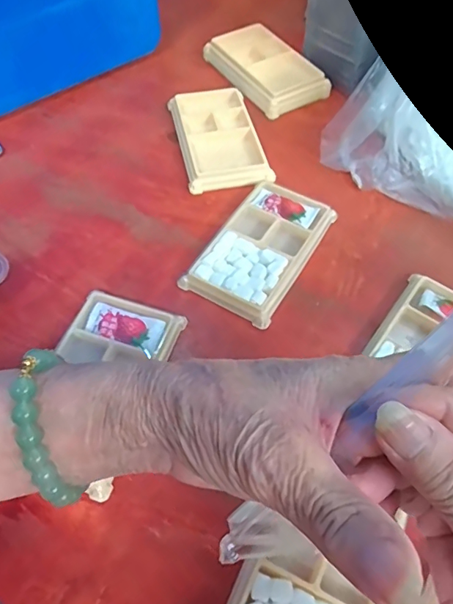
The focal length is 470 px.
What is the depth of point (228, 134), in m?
0.464
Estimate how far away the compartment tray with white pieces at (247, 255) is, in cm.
40.0
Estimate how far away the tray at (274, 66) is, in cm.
53.3
